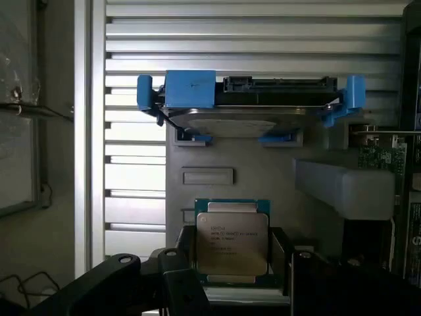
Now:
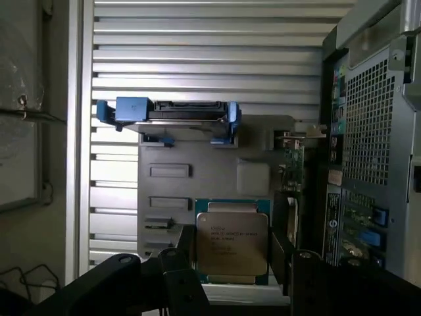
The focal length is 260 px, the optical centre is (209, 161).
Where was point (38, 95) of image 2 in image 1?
[34, 90]
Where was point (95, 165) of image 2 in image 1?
[110, 169]
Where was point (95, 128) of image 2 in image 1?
[109, 124]
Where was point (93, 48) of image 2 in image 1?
[106, 21]
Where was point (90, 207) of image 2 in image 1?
[105, 223]
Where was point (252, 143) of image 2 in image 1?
[312, 140]
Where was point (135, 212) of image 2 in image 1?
[164, 228]
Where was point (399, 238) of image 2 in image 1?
out of view
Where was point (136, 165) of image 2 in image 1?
[163, 169]
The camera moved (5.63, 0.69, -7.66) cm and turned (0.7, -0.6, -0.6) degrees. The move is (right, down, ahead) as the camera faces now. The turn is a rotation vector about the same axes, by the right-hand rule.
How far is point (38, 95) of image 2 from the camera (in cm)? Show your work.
In image 1: (34, 90)
Lens distortion: small
Without the rotation = (34, 90) rotated by (-0.7, 0.6, 0.6) degrees = (39, 92)
Disparity in y = 92 - 95 = -3 px, too small to triangulate
Estimated depth: about 114.9 cm
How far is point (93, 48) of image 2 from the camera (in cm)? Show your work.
In image 1: (106, 21)
Lens distortion: small
Without the rotation = (106, 21) rotated by (-0.7, 0.6, 0.6) degrees = (111, 25)
Disparity in y = 25 - 48 = -23 px
Pixels from centre = 25 - 161 = -136 px
Depth = (focal length * move down - pixels from centre * move ahead) / disparity = (260 * 0.69 - (-136) * (-7.66)) / (-23) = (179.4 - 1041.76) / (-23) = -862.36 / (-23) = 37.5 cm
